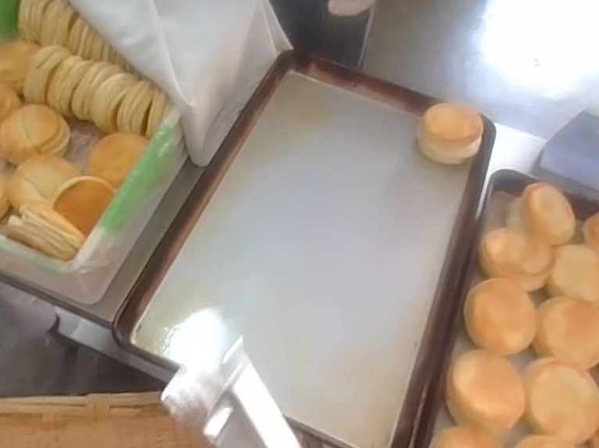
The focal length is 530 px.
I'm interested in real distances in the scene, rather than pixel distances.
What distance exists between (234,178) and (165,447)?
0.43 m

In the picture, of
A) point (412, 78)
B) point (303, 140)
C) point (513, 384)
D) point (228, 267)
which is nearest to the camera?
point (513, 384)

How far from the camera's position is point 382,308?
2.489 feet

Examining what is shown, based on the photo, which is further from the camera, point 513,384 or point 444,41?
point 444,41

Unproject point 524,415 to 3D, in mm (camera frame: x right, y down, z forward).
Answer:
(280, 240, 683)

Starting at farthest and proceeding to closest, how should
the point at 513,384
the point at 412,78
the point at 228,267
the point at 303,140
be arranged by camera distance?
the point at 412,78 → the point at 303,140 → the point at 228,267 → the point at 513,384

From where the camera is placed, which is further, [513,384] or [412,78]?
[412,78]

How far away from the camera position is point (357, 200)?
0.81 m

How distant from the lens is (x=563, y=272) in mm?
784

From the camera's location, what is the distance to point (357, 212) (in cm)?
80.2

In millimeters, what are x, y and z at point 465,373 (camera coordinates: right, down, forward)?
(211, 190, 691)

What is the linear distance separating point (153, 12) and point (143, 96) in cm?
16.8

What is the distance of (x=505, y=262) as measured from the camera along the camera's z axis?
0.78 m

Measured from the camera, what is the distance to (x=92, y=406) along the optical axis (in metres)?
0.74

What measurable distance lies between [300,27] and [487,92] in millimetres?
1305

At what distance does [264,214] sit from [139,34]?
14.16 inches

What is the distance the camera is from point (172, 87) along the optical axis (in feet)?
2.53

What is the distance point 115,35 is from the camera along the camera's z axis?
0.84m

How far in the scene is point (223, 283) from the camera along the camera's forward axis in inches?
29.96

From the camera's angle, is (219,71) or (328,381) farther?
(219,71)

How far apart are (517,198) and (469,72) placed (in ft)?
4.97

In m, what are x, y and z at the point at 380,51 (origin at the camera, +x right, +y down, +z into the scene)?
(0.369, -0.790, 2.422)

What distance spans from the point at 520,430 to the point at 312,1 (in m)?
0.89
